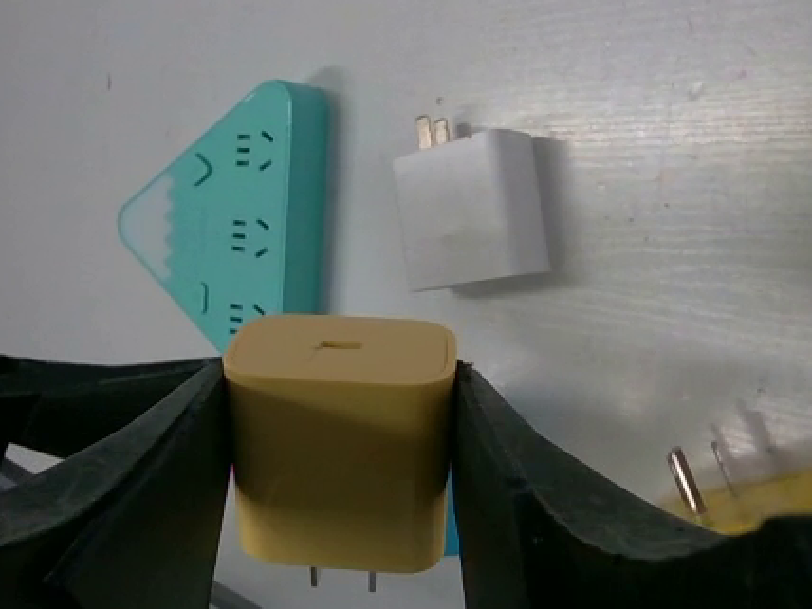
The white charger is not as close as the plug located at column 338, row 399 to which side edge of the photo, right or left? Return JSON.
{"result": "left"}
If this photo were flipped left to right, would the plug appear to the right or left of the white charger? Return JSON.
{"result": "right"}
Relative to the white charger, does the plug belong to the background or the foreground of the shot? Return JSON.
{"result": "the foreground"}
